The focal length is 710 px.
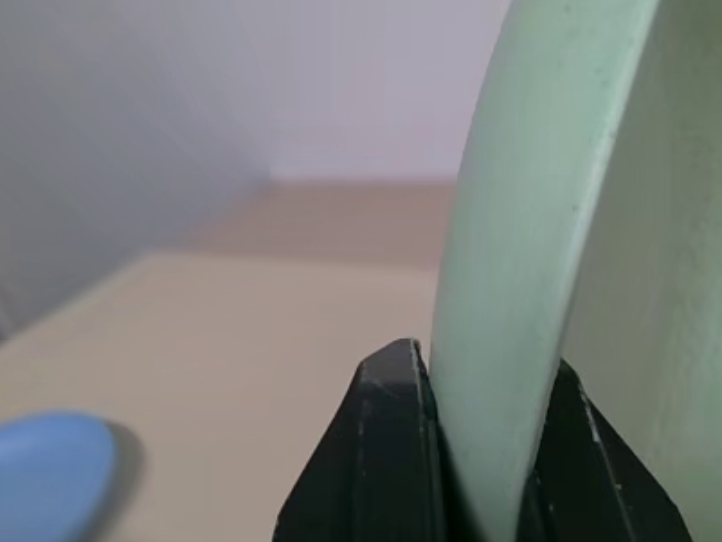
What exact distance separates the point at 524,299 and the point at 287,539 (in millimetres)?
29

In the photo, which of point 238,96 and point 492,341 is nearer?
point 492,341

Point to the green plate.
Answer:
(618, 204)

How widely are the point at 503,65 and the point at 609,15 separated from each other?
13 millimetres

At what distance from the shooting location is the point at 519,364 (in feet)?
0.200

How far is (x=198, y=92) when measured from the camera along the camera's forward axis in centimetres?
88.8

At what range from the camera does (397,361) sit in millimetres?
77

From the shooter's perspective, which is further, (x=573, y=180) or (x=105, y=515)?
(x=105, y=515)

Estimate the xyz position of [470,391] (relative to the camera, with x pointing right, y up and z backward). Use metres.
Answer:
(0.010, -0.011, -0.066)

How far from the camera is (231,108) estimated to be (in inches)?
34.50

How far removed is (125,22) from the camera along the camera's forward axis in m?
0.888

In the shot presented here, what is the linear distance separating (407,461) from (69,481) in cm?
46.1

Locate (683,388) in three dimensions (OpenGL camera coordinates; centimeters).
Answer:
(8.5, -3.1, -18.4)

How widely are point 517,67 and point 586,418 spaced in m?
0.035

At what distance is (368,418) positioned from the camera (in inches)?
2.67

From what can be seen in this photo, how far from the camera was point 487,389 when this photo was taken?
0.210ft

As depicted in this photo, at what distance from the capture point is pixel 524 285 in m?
0.061
